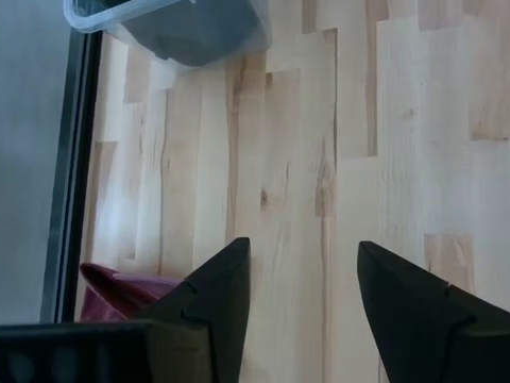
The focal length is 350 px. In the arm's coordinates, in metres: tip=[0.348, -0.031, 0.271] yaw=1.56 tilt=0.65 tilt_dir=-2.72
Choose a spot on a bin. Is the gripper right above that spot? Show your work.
Bin: pixel (194, 32)
Going straight down, the gripper lands at: (366, 270)
Error right in the picture ~ -0.160 m
Error up in the picture ~ 0.256 m
Picture right, in the arm's axes = (cos(yaw), sin(yaw)) = (cos(1.56), sin(1.56)) = (0.011, 1.000)
Picture up, in the arm's axes = (-sin(yaw), cos(yaw)) = (-1.000, 0.011)
Move = error right * picture right + error up * picture up = -0.160 * (0.011, 1.000) + 0.256 * (-1.000, 0.011) = (-0.258, -0.157) m
Target = tip + move = (0.348, -0.031) + (-0.258, -0.157) = (0.090, -0.188) m
Distance to move = sqrt((-0.258)**2 + (-0.157)**2) = 0.302 m
Lined up (within 0.02 m)? 0.302 >= 0.02, so no
